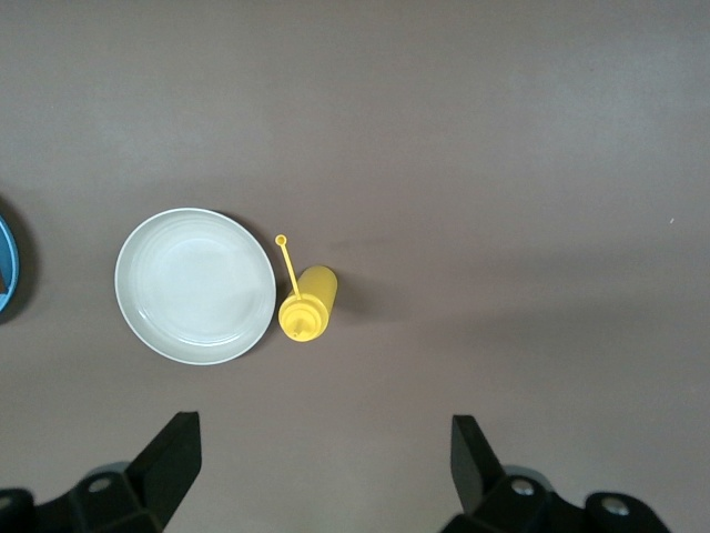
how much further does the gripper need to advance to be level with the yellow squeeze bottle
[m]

~0.235 m

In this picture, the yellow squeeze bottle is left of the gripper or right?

Left

